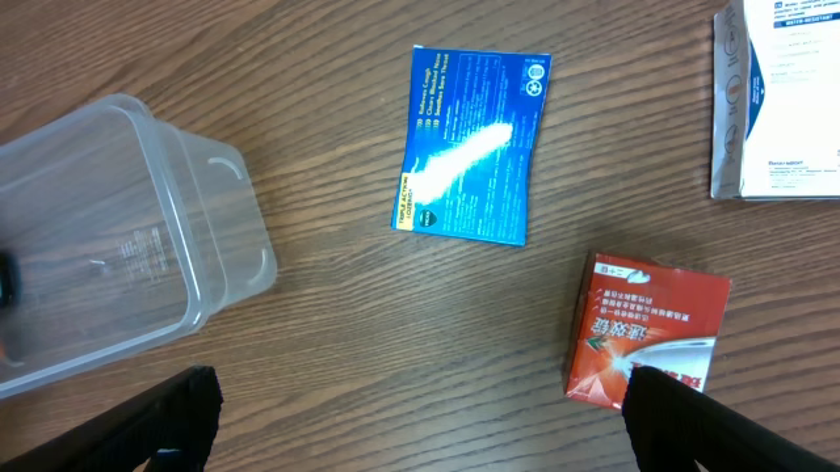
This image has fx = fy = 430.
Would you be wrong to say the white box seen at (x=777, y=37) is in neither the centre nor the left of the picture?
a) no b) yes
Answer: a
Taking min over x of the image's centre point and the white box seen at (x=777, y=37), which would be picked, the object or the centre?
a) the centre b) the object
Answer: a
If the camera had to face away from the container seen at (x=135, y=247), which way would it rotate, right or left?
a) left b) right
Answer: b
